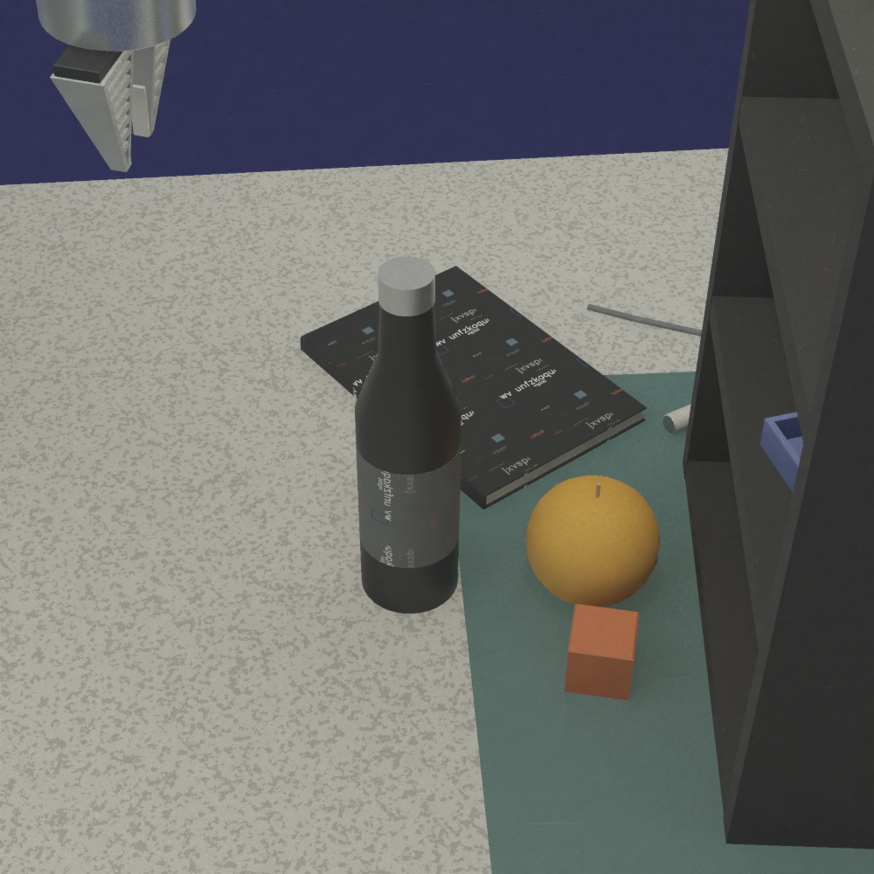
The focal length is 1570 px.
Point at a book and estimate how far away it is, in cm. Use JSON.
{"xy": [496, 385], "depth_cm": 108.8}
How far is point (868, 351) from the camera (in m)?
0.605
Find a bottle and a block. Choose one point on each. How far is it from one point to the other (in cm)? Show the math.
Bottle: pixel (408, 451), depth ≈ 85.8 cm
Block: pixel (601, 651), depth ≈ 87.6 cm
Gap in the image plane ≈ 15.6 cm
Depth gap = 87.6 − 85.8 = 1.8 cm
Distance = √(gap in the image plane² + depth gap²) = √(15.6² + 1.8²) = 15.7 cm
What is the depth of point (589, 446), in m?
1.056
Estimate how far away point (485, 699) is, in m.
0.897
